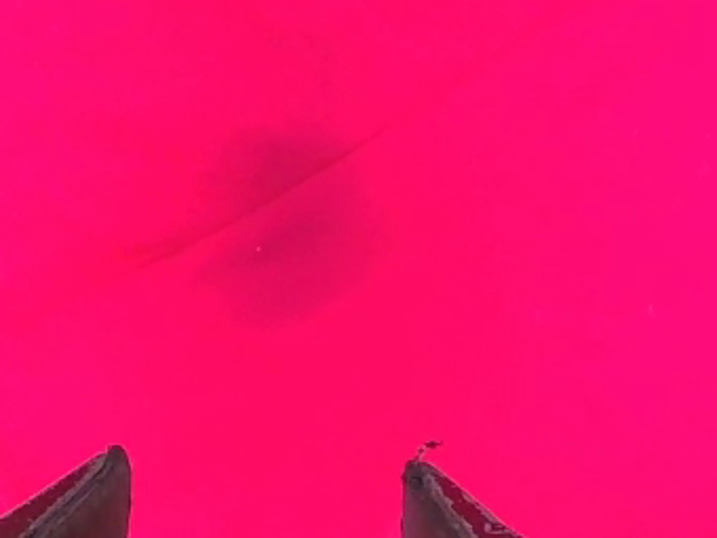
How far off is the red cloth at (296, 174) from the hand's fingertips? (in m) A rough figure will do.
0.10
